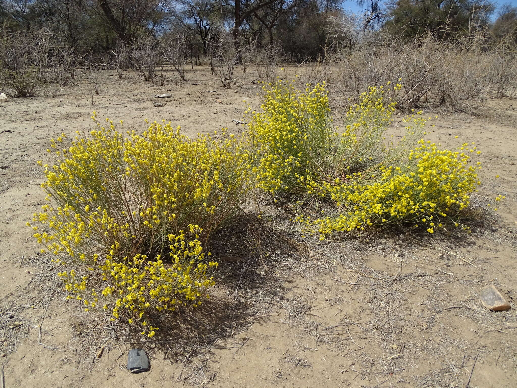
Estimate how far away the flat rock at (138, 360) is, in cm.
179.7
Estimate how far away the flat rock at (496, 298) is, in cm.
221.5
